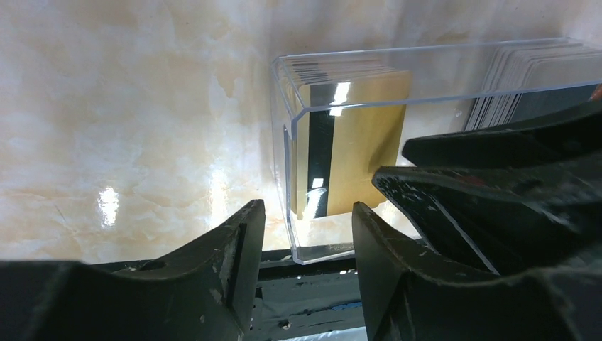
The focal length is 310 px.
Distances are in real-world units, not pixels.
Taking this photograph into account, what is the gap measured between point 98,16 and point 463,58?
7.56 inches

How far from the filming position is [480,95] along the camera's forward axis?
191 millimetres

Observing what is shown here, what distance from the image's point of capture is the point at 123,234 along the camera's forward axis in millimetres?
205

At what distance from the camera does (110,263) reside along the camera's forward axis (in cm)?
22.0

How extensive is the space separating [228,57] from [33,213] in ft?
0.489

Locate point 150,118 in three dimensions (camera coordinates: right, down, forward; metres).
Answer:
(-0.082, -0.028, 0.161)

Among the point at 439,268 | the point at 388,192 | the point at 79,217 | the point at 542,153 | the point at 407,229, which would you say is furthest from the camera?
the point at 407,229

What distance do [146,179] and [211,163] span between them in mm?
40

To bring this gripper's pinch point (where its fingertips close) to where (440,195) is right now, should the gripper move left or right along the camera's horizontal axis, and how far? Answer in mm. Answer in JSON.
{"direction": "right", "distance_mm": 57}

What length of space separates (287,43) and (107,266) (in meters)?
0.202

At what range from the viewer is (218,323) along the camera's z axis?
0.075 metres

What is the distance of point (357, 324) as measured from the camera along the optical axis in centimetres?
36.9

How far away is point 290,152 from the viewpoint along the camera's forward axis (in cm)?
14.4

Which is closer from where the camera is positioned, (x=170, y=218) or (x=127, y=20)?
(x=127, y=20)

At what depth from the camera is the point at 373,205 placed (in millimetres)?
185

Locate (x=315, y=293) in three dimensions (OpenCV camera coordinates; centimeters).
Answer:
(1.0, 12.5, 31.0)

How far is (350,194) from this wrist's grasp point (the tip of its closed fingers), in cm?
3.5

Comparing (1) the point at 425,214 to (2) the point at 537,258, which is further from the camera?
(1) the point at 425,214

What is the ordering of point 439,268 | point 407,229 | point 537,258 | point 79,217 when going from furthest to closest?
point 407,229
point 79,217
point 537,258
point 439,268

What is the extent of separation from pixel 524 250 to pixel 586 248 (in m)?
0.016

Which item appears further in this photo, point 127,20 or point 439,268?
point 127,20

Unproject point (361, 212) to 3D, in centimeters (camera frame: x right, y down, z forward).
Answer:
(2.3, 1.7, 12.5)

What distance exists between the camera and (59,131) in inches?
6.03

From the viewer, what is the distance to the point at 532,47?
0.184m

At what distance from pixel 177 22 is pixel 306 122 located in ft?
0.242

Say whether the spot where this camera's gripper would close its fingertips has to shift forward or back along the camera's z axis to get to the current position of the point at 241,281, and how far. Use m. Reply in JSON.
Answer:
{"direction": "back", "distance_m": 0.051}

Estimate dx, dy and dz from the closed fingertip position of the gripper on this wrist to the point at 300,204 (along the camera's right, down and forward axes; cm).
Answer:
(-0.3, -0.1, 1.6)
